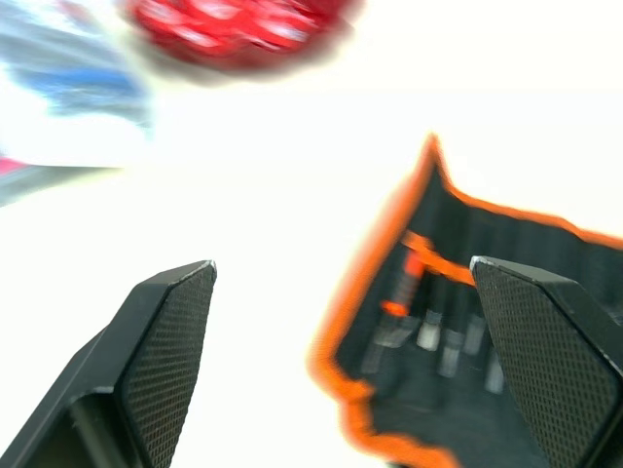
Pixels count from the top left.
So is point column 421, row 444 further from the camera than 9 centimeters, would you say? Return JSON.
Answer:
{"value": true}
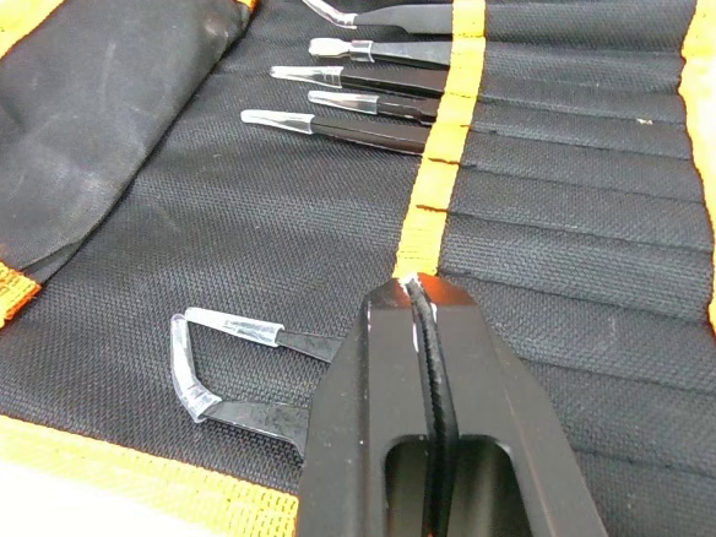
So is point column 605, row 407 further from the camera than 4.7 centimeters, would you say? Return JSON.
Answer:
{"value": true}
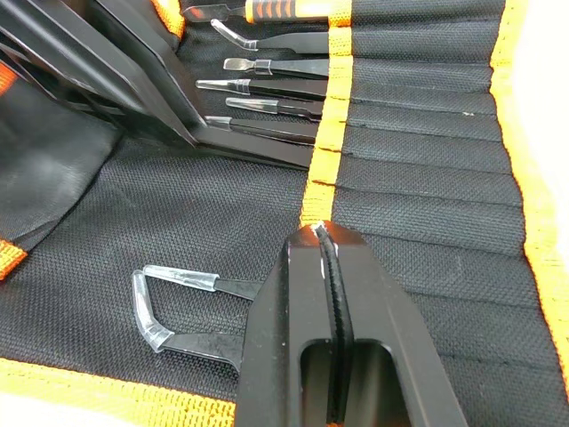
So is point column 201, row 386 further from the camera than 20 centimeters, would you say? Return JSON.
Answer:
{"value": false}
